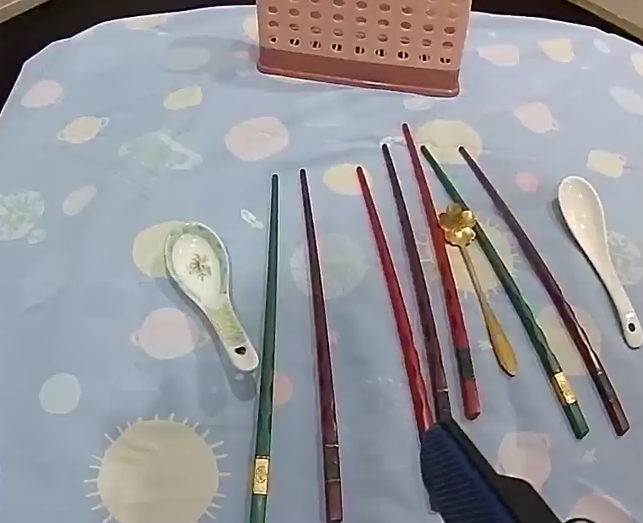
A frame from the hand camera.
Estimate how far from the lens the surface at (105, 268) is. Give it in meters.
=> 0.310 meters
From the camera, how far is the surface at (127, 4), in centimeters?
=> 63.6 centimeters
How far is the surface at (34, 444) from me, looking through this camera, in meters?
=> 0.232 meters
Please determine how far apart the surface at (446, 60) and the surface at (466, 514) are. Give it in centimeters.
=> 40.9 centimeters
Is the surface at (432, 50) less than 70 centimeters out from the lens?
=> Yes
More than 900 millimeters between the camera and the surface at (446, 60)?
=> No
